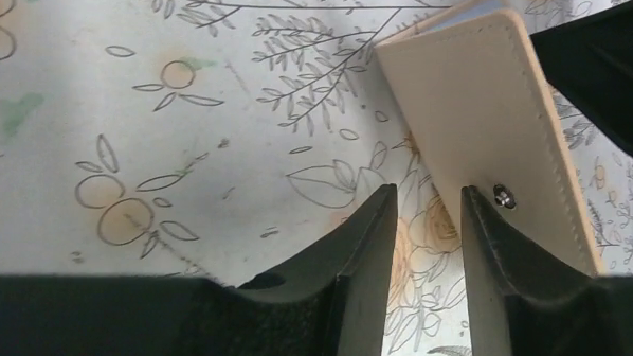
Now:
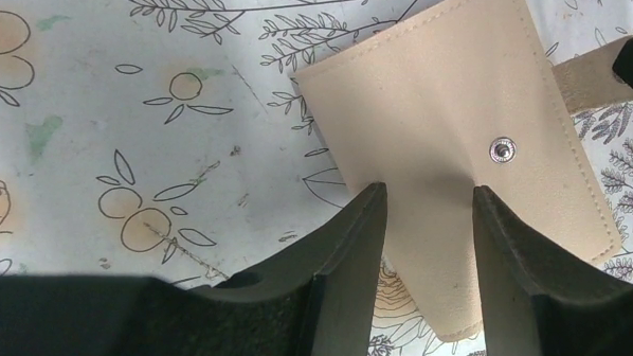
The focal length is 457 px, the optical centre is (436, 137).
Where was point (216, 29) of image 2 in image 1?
[212, 21]
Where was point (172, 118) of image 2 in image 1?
[161, 105]
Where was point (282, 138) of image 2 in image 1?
[269, 133]
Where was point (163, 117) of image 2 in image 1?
[153, 104]
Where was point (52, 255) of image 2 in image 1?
[16, 248]
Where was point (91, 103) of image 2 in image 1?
[77, 83]
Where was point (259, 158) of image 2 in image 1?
[246, 152]
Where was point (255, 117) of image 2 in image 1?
[245, 111]
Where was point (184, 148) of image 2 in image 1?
[172, 138]
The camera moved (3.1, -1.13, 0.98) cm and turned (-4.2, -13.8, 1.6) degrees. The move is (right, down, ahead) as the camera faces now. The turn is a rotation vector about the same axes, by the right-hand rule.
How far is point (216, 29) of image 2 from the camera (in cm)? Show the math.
Match in image 1: (212, 21)
Lens distortion: small
Without the rotation = (212, 21) rotated by (4.2, 13.8, -1.6) degrees = (330, 0)
Shift in x = 330 − 216 = 114 px
Pixels from centre = 330 − 436 = -106 px
Depth = (focal length × move right − pixels from centre × move ahead) / shift = (457 × 3.1 − (-106) × 0.98) / 114 = (1416.7 − (-103.88)) / 114 = 1520.58 / 114 = 13.3 cm
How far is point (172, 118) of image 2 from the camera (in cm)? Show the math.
Match in image 1: (161, 105)
Lens distortion: small
Without the rotation = (161, 105) rotated by (4.2, 13.8, -1.6) degrees = (292, 82)
Shift in x = 292 − 172 = 120 px
Pixels from centre = 292 − 436 = -144 px
Depth = (focal length × move right − pixels from centre × move ahead) / shift = (457 × 3.1 − (-144) × 0.98) / 120 = (1416.7 − (-141.12)) / 120 = 1557.82 / 120 = 13.0 cm
